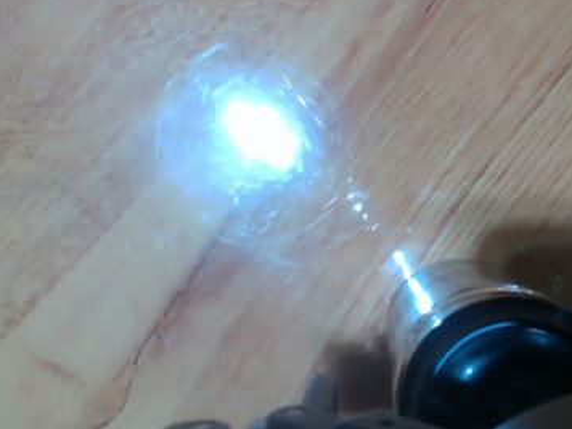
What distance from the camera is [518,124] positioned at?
29.7 centimetres

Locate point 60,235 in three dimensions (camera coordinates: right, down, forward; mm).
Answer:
(-94, 9, 318)

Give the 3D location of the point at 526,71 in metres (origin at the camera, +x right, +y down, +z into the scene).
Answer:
(0.101, -0.060, 0.296)

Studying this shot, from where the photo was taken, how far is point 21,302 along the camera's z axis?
0.32 m

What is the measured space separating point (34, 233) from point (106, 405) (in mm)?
78

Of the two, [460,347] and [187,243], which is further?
[187,243]

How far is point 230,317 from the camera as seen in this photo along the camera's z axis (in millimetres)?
312

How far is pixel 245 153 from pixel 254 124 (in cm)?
1.3

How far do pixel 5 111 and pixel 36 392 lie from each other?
0.12 meters

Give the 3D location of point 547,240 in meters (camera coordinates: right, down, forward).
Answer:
(0.110, 0.011, 0.298)

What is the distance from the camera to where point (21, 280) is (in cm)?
32.0

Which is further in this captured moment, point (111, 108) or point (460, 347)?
point (111, 108)

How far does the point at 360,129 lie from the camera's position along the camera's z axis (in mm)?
304

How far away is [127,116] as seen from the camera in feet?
1.03

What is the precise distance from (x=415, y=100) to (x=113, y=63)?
0.417 ft

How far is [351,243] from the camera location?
30.6cm

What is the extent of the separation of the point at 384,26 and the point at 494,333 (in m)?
0.16

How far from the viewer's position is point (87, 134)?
1.034ft

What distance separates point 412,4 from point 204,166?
0.11 m

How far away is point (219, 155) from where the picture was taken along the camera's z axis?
0.31 m

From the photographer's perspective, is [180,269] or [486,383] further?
[180,269]
